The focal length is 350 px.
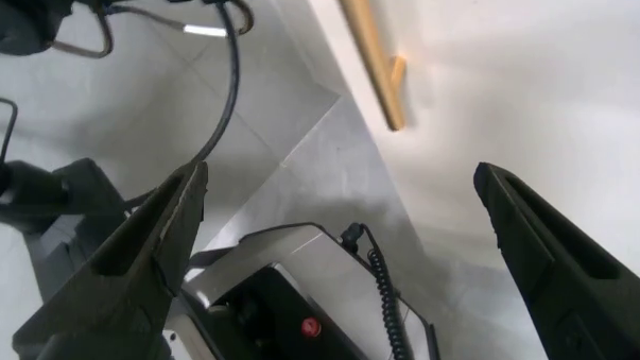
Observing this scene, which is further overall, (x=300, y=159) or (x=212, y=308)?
(x=300, y=159)

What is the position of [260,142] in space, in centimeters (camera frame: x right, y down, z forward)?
(-15.0, -9.5, 89.1)

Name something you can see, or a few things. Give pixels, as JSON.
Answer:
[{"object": "handle", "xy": [372, 60]}]

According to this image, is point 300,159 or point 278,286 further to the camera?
point 300,159

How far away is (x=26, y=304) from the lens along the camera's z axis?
0.683m

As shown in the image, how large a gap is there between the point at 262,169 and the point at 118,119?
1.288ft

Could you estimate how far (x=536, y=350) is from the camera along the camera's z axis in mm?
594

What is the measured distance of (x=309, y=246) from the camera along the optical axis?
0.684m

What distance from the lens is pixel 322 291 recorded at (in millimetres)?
653

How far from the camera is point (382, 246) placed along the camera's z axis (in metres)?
0.774

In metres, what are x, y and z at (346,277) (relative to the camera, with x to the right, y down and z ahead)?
(0.051, 0.183, 0.653)

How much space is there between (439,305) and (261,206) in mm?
531

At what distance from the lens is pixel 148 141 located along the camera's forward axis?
703 millimetres

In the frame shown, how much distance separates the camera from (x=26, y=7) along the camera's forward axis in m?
0.226

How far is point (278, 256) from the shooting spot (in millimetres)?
683

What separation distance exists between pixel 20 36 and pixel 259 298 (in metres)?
0.528

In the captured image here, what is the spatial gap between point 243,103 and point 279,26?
0.191 metres
